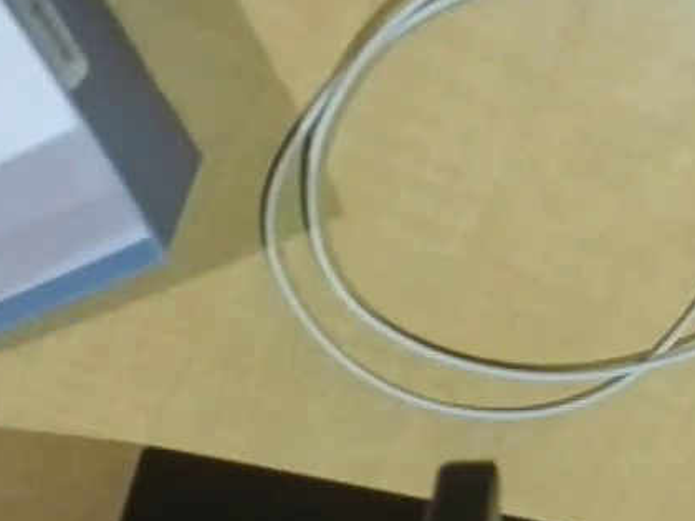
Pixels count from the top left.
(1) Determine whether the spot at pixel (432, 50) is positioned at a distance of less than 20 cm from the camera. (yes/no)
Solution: No
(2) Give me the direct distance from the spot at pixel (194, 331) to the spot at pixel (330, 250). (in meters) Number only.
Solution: 0.051
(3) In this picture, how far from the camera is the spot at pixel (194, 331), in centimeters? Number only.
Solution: 38.6
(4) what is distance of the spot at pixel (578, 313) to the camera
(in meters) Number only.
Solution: 0.375
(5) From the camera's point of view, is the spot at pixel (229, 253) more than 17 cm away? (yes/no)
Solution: Yes
